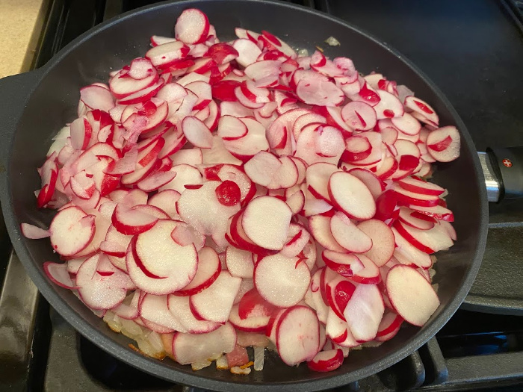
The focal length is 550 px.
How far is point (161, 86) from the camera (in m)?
0.396
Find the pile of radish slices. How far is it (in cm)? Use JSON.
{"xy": [249, 203], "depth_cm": 33.7}
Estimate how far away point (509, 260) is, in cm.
39.6
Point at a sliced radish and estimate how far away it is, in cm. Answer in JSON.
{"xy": [161, 260], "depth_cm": 31.5}
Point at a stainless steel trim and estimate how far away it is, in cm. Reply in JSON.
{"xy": [489, 178], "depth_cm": 39.6}
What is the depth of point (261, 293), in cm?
32.2
